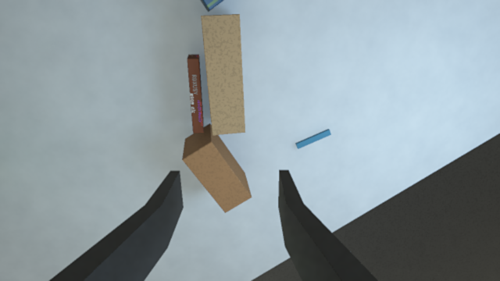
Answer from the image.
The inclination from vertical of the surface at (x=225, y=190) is 90°.
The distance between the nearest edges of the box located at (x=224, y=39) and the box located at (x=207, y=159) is 0.5 cm.
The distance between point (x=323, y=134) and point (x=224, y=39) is 24.0 cm.
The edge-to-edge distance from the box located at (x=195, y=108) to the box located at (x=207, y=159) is 0.8 cm.
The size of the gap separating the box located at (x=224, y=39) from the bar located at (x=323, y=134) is 10.8 cm.
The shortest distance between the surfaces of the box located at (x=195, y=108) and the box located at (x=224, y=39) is 0.8 cm.
